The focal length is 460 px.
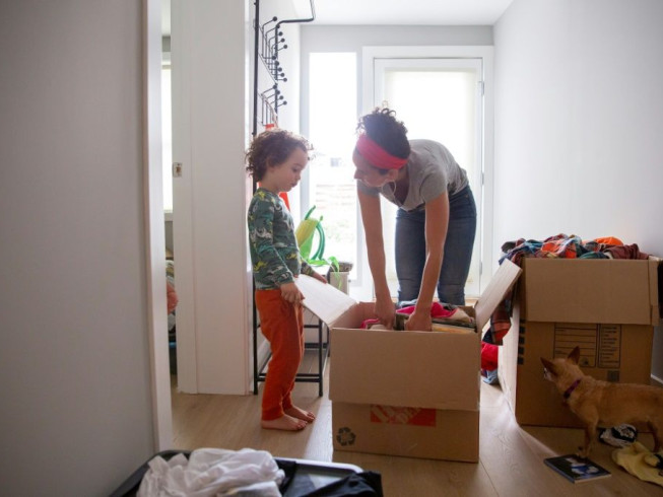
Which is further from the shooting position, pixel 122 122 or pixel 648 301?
pixel 648 301

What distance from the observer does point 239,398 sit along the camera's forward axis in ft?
6.65

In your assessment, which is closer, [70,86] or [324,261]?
[70,86]

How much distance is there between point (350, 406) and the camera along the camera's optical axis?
1.50 m

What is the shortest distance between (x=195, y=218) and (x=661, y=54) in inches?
78.6

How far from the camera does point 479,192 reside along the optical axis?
4128 mm

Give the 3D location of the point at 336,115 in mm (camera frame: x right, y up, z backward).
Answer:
(49, 1218, -4199)

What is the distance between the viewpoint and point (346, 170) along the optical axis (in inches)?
168

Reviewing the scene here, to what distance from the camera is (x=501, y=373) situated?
2.18 m

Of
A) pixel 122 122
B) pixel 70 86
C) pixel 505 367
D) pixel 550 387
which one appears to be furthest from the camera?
pixel 505 367

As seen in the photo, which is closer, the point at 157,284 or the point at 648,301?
the point at 157,284

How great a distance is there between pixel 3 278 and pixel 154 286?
0.40 m

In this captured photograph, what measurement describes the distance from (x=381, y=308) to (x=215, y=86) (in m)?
1.19

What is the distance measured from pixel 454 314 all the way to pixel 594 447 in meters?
0.65

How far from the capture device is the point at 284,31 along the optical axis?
11.0 ft

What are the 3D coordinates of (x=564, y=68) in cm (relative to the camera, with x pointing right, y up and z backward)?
(136, 105, -266)

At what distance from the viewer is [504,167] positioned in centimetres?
379

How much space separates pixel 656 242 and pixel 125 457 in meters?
1.94

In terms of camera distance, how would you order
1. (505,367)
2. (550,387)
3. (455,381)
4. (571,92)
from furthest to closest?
(571,92)
(505,367)
(550,387)
(455,381)

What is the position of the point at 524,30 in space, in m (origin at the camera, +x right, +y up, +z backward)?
(1.41, 1.59, -3.33)

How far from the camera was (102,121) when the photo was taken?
34.0 inches

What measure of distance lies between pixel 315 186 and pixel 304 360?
205 cm

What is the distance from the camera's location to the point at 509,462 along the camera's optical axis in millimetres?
1472
